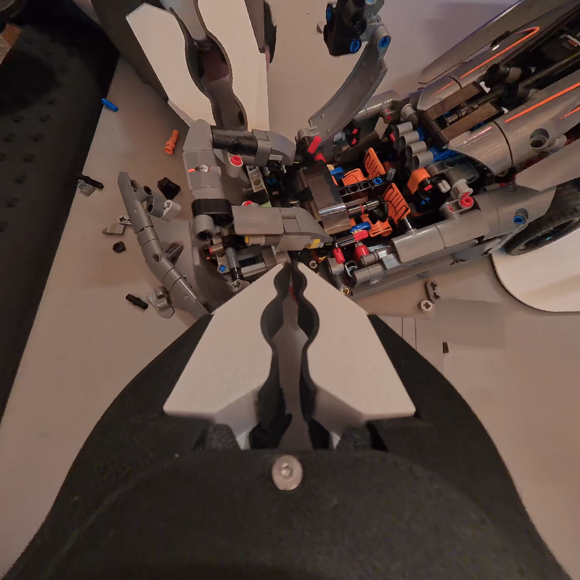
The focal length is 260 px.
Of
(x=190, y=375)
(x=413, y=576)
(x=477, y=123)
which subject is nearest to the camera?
(x=413, y=576)

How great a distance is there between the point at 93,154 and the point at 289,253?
0.721 ft

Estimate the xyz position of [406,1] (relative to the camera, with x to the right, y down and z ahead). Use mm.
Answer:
(128, -320, 291)

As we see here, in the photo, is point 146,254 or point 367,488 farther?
point 146,254

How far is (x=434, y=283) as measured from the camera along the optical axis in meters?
0.178

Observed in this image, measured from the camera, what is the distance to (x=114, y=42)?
14.8cm

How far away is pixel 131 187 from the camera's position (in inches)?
6.83

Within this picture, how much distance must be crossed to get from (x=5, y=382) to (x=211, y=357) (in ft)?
0.619

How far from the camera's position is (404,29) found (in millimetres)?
275

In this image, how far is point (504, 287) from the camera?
0.180 meters

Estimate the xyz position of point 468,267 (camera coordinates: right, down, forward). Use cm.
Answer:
(12.5, -1.6, 18.6)

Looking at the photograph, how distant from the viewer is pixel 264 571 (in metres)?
0.039

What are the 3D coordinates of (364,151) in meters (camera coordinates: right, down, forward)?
(0.051, -0.096, 0.181)

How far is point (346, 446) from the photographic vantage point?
0.057 m

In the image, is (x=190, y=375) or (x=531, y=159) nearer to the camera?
(x=190, y=375)

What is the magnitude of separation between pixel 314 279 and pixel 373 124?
5.63 inches

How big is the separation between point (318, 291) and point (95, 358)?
164 mm

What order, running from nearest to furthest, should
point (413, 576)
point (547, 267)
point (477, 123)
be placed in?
1. point (413, 576)
2. point (477, 123)
3. point (547, 267)

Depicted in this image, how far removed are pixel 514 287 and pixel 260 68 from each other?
212 millimetres

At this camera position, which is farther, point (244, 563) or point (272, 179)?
point (272, 179)

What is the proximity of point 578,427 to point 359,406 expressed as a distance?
177 millimetres

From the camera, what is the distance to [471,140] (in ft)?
0.458

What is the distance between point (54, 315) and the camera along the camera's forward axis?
0.618 ft
